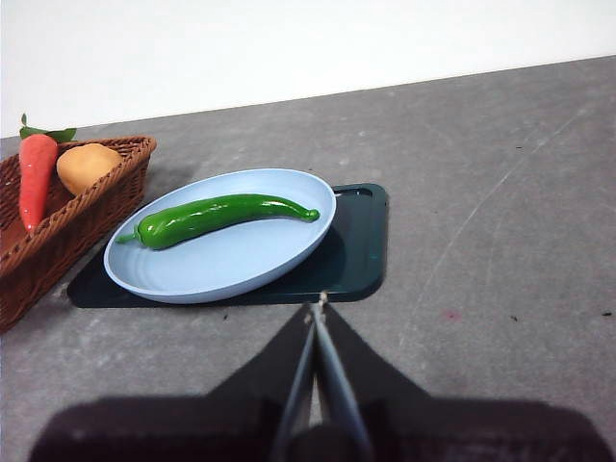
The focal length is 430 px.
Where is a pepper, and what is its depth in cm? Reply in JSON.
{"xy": [174, 225], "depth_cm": 38.6}
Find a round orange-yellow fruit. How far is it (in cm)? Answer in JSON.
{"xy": [87, 163], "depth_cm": 45.5}
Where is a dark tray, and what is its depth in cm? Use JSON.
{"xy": [345, 267], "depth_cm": 33.8}
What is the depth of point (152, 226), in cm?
38.2
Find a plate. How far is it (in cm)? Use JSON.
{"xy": [223, 264], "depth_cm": 36.5}
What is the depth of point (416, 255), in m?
0.34
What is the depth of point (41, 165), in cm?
48.3
